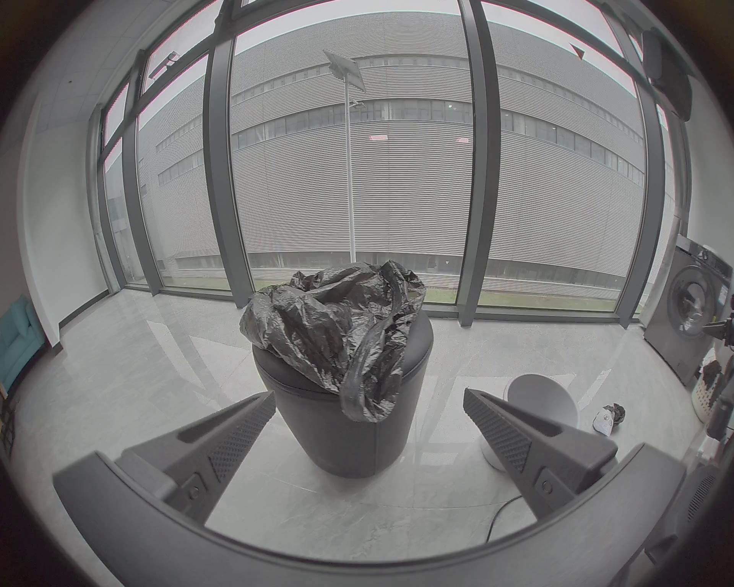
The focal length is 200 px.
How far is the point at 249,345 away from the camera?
2.758 feet
